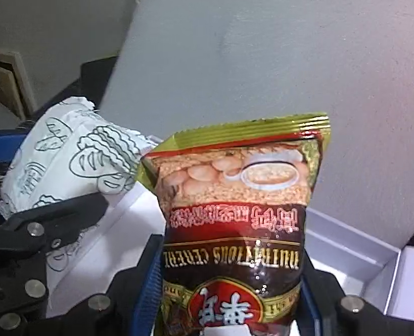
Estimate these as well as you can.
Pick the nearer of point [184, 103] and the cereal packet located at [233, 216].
the cereal packet located at [233, 216]
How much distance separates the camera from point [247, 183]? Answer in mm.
101 millimetres
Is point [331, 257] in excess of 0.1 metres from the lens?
yes
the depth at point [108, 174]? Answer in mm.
145 millimetres
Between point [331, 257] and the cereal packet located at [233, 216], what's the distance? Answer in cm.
17.7 centimetres
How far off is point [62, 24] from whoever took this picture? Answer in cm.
59.9 centimetres
